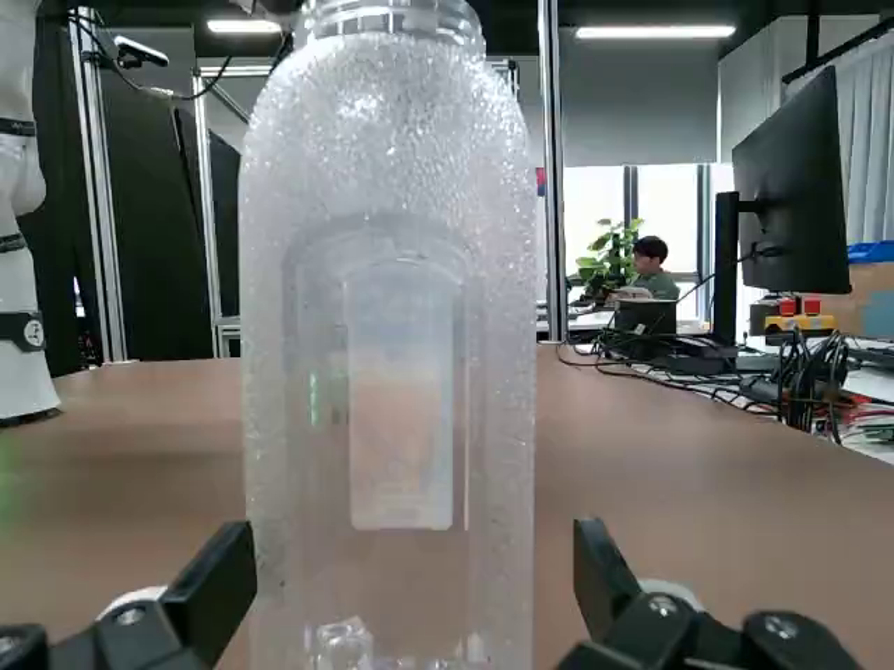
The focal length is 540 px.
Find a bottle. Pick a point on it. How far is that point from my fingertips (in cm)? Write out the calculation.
Where the fingertips would meet: at (419, 526), depth ≈ 15.6 cm
Bottle: at (386, 210), depth ≈ 13.6 cm
Ahead = object depth − fingertip depth = 13.6 − 15.6 = -2.0 cm
Right of the fingertips ≈ -0.7 cm
Down from the fingertips ≈ -8.7 cm
Straight-line distance = √(ahead² + right² + down²) = √((-2.0)² + (-0.7)² + (-8.7)²) = 9.0 cm
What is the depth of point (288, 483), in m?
0.144
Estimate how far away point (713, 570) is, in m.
0.304
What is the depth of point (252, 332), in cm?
13.9
